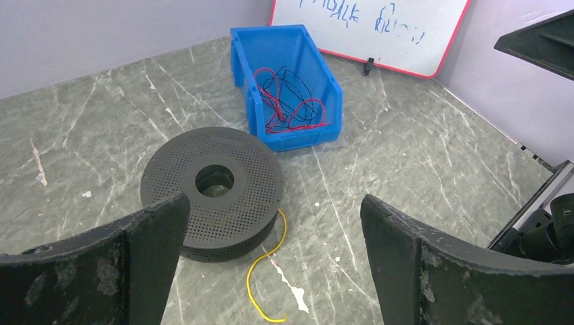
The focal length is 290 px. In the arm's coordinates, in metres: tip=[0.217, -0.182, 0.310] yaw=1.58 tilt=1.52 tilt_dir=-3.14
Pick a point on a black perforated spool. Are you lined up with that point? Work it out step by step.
Black perforated spool: at (214, 162)
Where the gripper would land if lowered vertically: (248, 307)
Gap right in the image ≈ -0.070 m
Gap up in the image ≈ 0.184 m
Image right, in the arm's axes = (cos(yaw), sin(yaw)) = (cos(1.58), sin(1.58)) = (-0.009, 1.000)
Image up, in the arm's axes = (-sin(yaw), cos(yaw)) = (-1.000, -0.009)
Move = gap right × image right + gap up × image up = -0.070 × (-0.009, 1.000) + 0.184 × (-1.000, -0.009) = (-0.183, -0.072) m
Target = tip + move = (0.217, -0.182) + (-0.183, -0.072) = (0.034, -0.254) m
Length of the move = √((-0.183)² + (-0.072)²) = 0.197 m
Lined up (within 0.02 m)? 0.197 ≥ 0.02, so no
